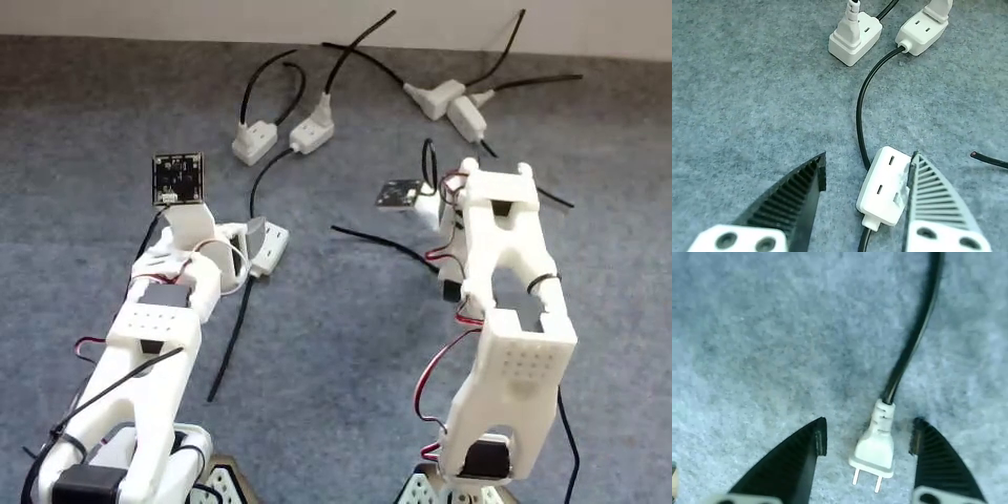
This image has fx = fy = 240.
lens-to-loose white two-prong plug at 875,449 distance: 0.13 m
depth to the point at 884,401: 0.13 m
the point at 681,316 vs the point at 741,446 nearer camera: The point at 681,316
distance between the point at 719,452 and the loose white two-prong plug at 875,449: 0.13 m
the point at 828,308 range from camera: 0.11 m
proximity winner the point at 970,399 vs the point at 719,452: The point at 970,399
